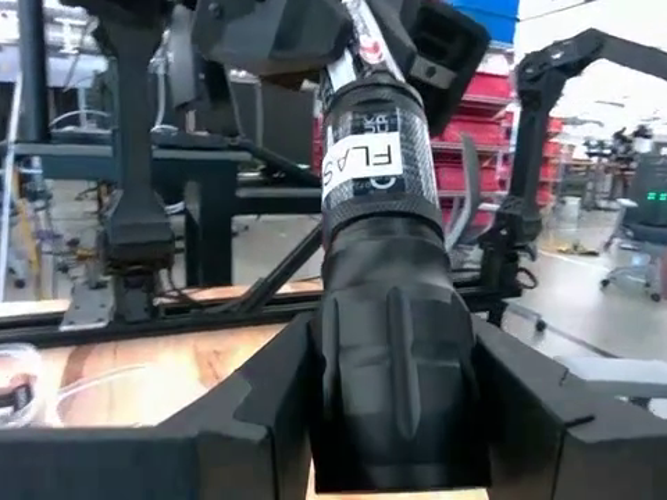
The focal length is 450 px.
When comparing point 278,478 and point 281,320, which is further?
point 281,320

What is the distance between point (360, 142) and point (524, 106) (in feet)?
2.434

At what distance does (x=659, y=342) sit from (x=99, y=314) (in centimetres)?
307.0

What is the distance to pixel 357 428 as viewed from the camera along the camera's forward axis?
0.075 metres

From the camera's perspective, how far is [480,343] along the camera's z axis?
8.7 cm

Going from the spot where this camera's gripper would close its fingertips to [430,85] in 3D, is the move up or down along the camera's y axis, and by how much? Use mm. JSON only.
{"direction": "up", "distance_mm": 105}

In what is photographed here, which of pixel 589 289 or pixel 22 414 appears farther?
pixel 589 289

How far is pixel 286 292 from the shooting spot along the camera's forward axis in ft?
2.289

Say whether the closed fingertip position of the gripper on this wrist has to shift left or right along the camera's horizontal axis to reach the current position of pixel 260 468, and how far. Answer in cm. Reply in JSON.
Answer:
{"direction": "left", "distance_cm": 2.2}

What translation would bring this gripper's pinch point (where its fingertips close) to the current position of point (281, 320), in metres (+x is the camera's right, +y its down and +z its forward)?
(-0.086, 0.079, 0.526)

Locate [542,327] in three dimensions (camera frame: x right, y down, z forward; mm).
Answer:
(1284, 473, 2710)

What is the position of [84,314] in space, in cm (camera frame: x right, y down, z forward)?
(-31.3, 8.2, 57.1)

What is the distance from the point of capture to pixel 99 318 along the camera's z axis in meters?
0.563

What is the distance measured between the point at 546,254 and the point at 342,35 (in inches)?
201.49

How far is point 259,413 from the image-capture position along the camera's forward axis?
6.2cm

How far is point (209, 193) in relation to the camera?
1.026 metres

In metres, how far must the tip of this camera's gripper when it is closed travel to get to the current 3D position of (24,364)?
0.488

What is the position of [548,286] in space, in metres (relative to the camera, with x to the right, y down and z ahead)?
(1.752, 0.301, 3.606)

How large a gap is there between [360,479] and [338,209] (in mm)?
55

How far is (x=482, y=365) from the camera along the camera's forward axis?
0.083 m

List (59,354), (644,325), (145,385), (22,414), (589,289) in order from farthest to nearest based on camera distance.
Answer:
(589,289) > (644,325) > (59,354) > (145,385) > (22,414)

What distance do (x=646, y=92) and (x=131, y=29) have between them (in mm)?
4996

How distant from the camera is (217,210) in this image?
41.02 inches

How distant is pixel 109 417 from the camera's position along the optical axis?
0.405 m

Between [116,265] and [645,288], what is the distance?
4.094 meters

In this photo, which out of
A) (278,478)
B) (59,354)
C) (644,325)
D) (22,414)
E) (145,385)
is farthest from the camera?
(644,325)

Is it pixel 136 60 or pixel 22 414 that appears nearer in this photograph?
pixel 22 414
